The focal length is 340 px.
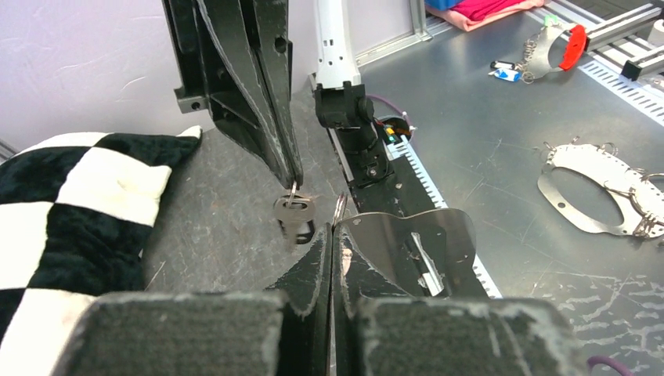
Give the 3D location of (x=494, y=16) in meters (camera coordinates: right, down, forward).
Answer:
(0.357, -0.392, 0.763)

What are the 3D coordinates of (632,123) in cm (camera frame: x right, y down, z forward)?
(45.1, -10.1, 51.3)

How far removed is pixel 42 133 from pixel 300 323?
40.49 inches

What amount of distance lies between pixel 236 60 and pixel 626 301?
18.70 inches

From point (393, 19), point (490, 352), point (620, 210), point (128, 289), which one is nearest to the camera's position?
point (490, 352)

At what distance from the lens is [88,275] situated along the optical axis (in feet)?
1.672

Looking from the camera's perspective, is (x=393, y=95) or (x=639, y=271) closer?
(x=639, y=271)

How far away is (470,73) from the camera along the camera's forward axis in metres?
0.687

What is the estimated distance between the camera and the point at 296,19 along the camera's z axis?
0.748 meters

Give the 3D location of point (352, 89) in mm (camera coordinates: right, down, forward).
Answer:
(24, -152, 519)

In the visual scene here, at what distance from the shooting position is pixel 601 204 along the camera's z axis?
0.453 metres

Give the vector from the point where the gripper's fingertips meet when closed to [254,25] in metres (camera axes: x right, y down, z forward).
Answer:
(-0.043, -0.109, 0.036)

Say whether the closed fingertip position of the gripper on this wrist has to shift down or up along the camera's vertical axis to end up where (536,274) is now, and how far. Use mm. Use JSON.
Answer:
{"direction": "down", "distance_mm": 90}

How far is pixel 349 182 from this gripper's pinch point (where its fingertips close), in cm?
46.4

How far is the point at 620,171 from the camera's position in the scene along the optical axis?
467mm

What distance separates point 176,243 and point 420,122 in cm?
52.0

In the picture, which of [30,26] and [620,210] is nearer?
[620,210]

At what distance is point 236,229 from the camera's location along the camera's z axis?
0.620 meters

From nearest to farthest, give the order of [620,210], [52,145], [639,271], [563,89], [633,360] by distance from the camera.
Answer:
[633,360], [639,271], [620,210], [563,89], [52,145]

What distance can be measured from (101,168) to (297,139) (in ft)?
1.211

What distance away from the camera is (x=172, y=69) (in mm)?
761

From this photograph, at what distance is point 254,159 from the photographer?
72.4 centimetres

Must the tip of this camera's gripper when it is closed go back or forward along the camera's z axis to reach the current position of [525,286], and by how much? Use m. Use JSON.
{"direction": "forward", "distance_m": 0.272}

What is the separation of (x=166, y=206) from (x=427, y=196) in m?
0.537

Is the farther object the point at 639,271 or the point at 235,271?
the point at 235,271

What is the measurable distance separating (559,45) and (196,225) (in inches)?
31.27

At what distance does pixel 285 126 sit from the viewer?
0.641 ft
